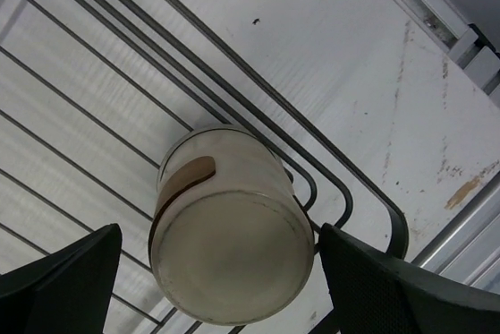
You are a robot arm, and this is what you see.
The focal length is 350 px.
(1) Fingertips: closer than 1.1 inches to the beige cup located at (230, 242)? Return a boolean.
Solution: True
